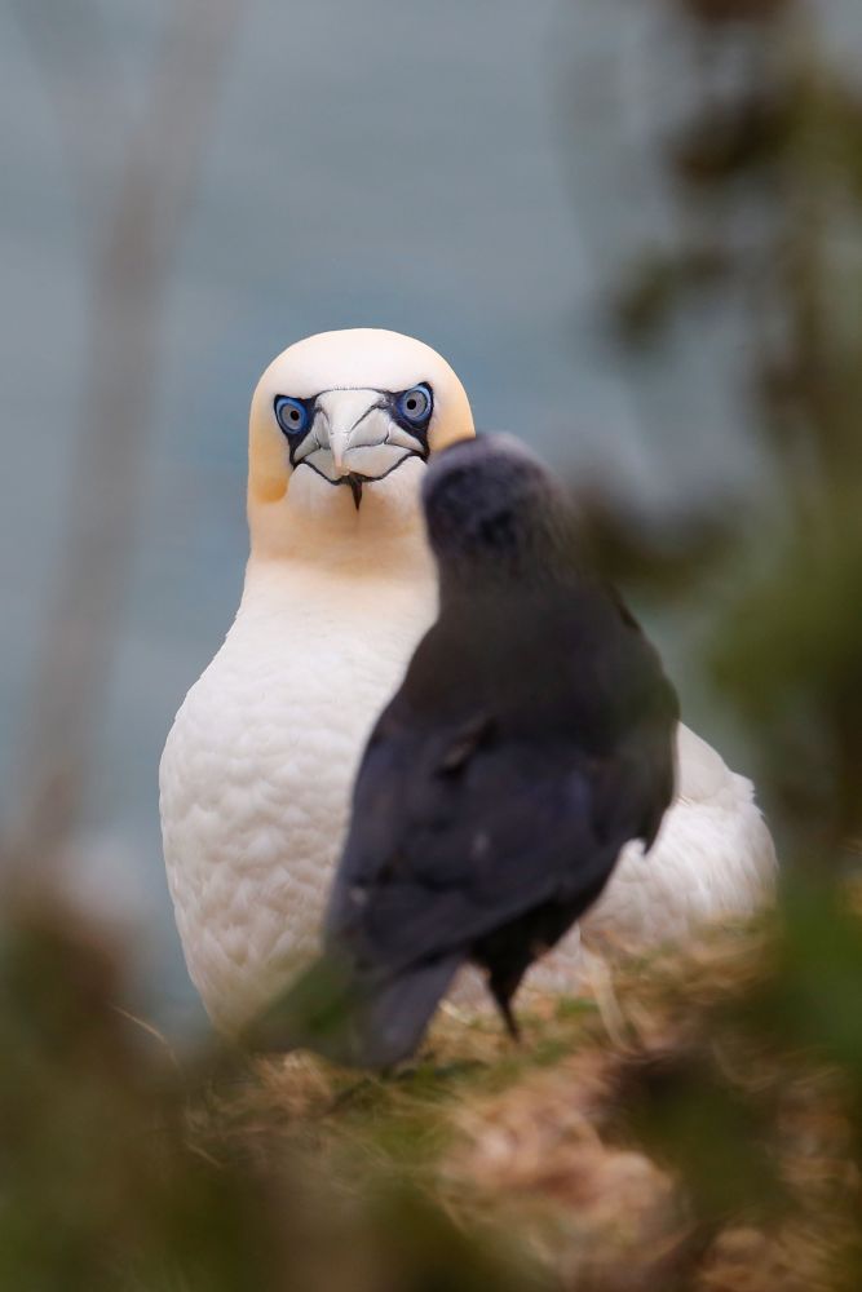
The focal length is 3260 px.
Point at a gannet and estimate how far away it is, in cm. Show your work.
Position in the image: (350, 669)
Edges: (268, 370), (531, 979)
Span in pixels = sqrt((531 - 268)**2 + (979 - 370)**2) = 663 px
Actual span ~ 38.0 cm
Distance from the camera = focal length * actual span / span in pixels = 3260 * 38.0 / 663 = 186.8 cm
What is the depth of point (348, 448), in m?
1.826
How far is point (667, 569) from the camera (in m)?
0.934
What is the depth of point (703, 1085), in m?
0.944
